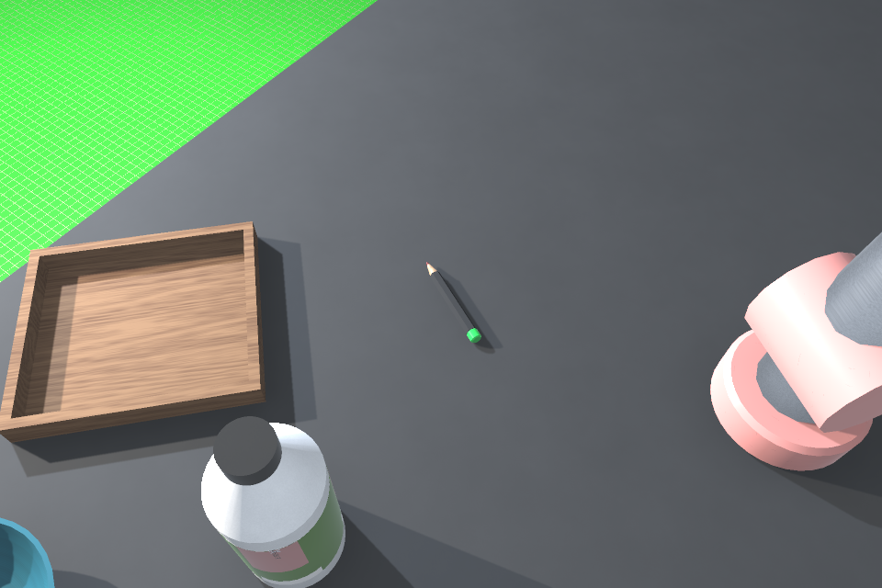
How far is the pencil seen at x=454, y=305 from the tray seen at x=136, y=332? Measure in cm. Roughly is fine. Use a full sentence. The pencil seen at x=454, y=305 and the tray seen at x=136, y=332 sit about 25 cm from each other.
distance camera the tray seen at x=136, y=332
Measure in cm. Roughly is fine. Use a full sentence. The picture puts the tray seen at x=136, y=332 at a depth of 54 cm.
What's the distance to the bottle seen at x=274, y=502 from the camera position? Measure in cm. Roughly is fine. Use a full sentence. The depth of the bottle seen at x=274, y=502 is 34 cm.
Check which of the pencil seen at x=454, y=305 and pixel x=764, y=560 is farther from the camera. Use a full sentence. From the camera's viewpoint, the farther of the pencil seen at x=454, y=305 and pixel x=764, y=560 is the pencil seen at x=454, y=305.
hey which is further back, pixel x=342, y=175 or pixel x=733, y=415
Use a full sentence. For pixel x=342, y=175 versus pixel x=733, y=415, the deeper object is pixel x=342, y=175.
